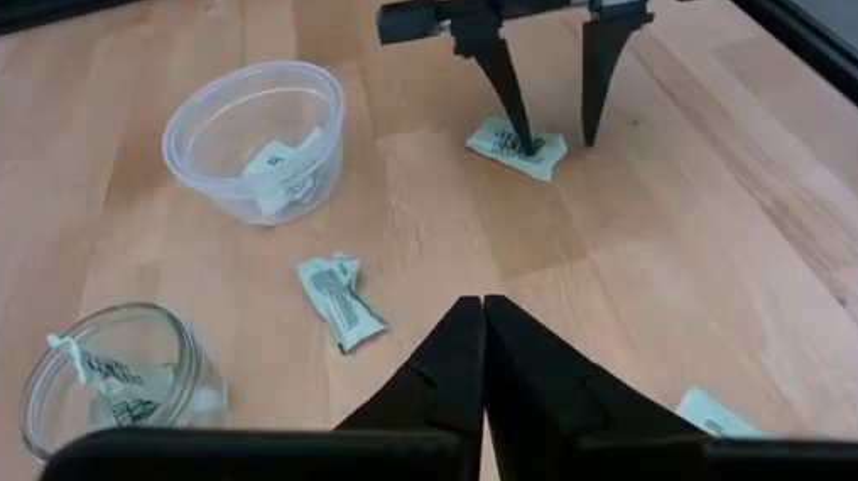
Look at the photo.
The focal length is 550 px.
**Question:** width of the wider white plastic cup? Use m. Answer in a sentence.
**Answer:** Edge to edge, the wider white plastic cup spans 0.101 m.

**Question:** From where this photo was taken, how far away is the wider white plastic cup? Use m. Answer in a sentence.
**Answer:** The wider white plastic cup lies at roughly 0.354 m from the camera.

